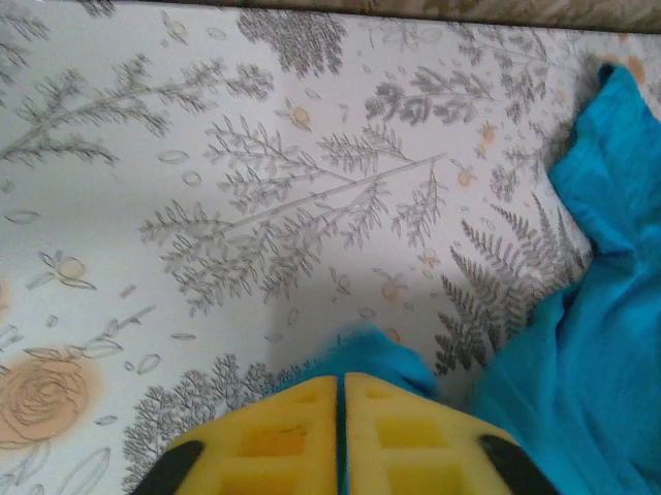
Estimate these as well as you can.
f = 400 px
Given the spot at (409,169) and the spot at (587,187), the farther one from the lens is the spot at (587,187).
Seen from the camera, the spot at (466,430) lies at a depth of 6.5 cm.
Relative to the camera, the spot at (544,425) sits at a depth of 19.1 cm.
